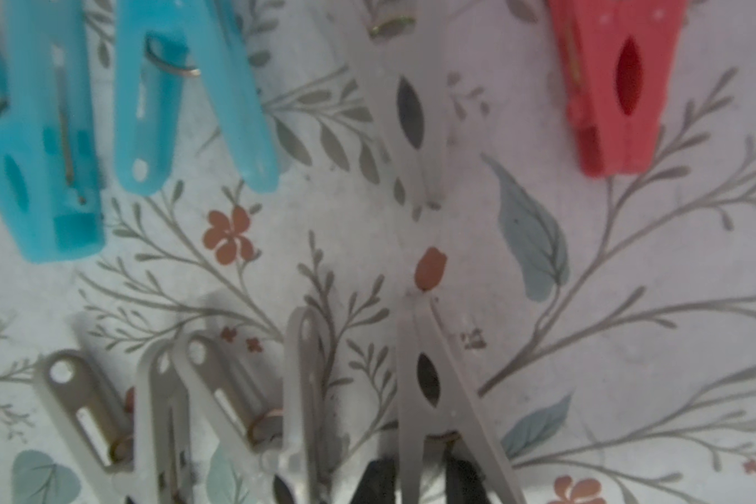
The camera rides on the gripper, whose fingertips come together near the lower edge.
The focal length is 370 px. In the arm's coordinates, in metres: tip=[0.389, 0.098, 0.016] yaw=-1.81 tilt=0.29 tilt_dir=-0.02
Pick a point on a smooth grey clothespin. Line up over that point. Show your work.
Smooth grey clothespin: pixel (439, 407)
Spot straight below the gripper: (420, 485)
Offset right in the picture ~ 0.004 m
Offset up in the picture ~ 0.025 m
Picture right, in the arm's axes = (cos(yaw), sin(yaw)) = (cos(-1.81), sin(-1.81)) = (-0.237, -0.972)
Picture up, in the arm's axes = (-sin(yaw), cos(yaw)) = (0.972, -0.237)
Move = offset right * picture right + offset up * picture up = 0.004 * (-0.237, -0.972) + 0.025 * (0.972, -0.237) = (0.023, -0.010) m
Target = tip + move = (0.389, 0.098) + (0.023, -0.010) = (0.412, 0.088) m
Length of the move = sqrt(0.023**2 + (-0.010)**2) = 0.025 m
Lined up already (within 0.02 m)? 0.025 >= 0.02, so no
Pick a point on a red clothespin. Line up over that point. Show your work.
Red clothespin: pixel (617, 36)
Spot straight below the gripper: (420, 485)
Offset right in the picture ~ 0.034 m
Offset up in the picture ~ 0.093 m
Picture right, in the arm's axes = (cos(yaw), sin(yaw)) = (cos(-1.81), sin(-1.81)) = (-0.237, -0.972)
Picture up, in the arm's axes = (-sin(yaw), cos(yaw)) = (0.972, -0.237)
Move = offset right * picture right + offset up * picture up = 0.034 * (-0.237, -0.972) + 0.093 * (0.972, -0.237) = (0.082, -0.055) m
Target = tip + move = (0.389, 0.098) + (0.082, -0.055) = (0.471, 0.043) m
Length of the move = sqrt(0.082**2 + (-0.055)**2) = 0.099 m
Lined up already (within 0.02 m)? 0.099 >= 0.02, so no
